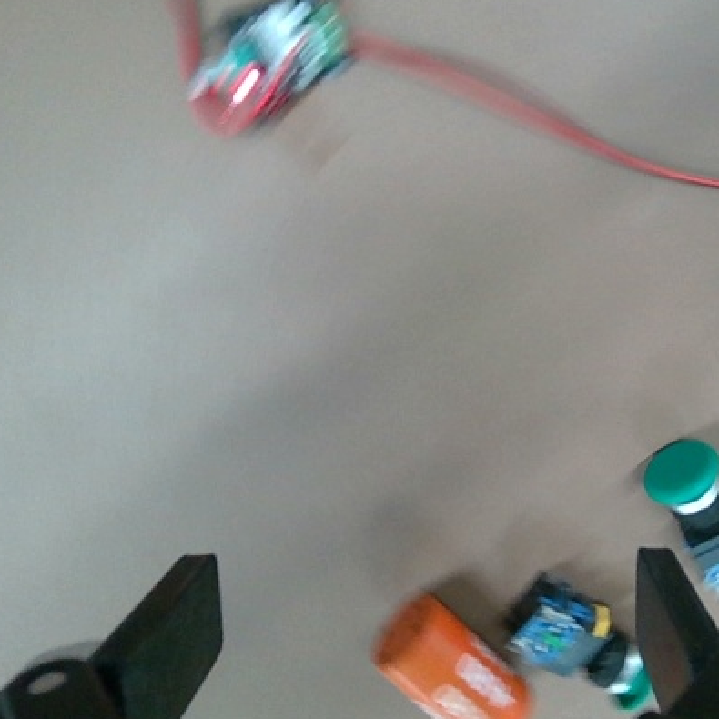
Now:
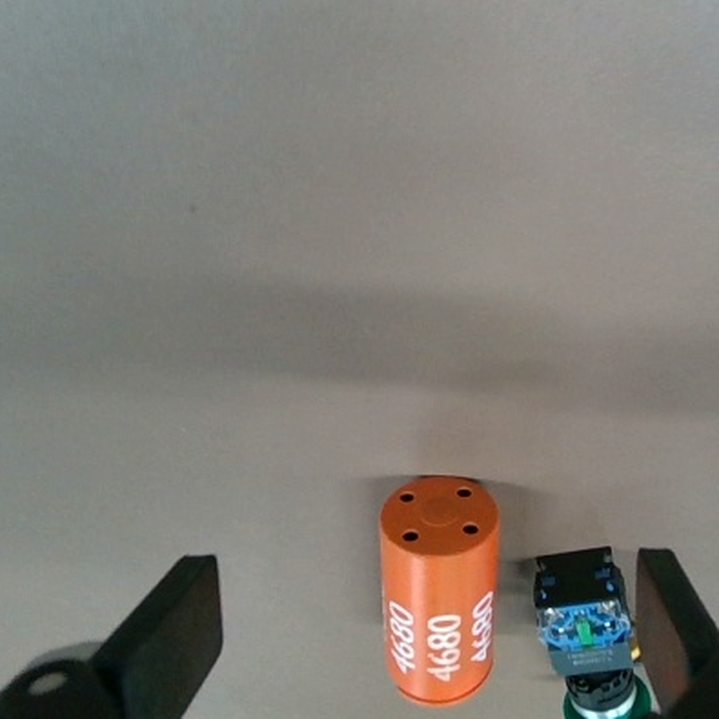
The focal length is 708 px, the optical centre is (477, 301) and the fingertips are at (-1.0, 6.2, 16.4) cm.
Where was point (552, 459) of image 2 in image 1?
[457, 540]
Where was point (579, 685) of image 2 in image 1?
[589, 672]
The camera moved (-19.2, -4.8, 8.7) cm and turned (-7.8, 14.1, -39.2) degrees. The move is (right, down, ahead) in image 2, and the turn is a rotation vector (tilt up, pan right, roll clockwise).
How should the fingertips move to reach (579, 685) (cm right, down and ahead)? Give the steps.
Same point in image 1: (589, 672)
Lens distortion: small
Corrected for the turn = (589, 672) rotated by (7.8, -14.1, 39.2) degrees = (204, 503)
Parallax in x = 204 − 579 = -375 px
Pixels from centre = 204 − 477 = -273 px
Depth = (focal length × move right − pixels from centre × move ahead) / parallax = (708 × (-19.2) − (-273) × 8.7) / (-375) = (-13593.6 − (-2375.1)) / (-375) = -11218.5 / (-375) = 29.9 cm
Right of the camera ≈ 4.4 cm
Down from the camera ≈ 16.4 cm
Offset = (right, down, depth) − fingertips = (4.4, 16.4, 29.9) − (-1.0, 6.2, 16.4) = (5.4, 10.2, 13.5) cm
Between the fingers? no
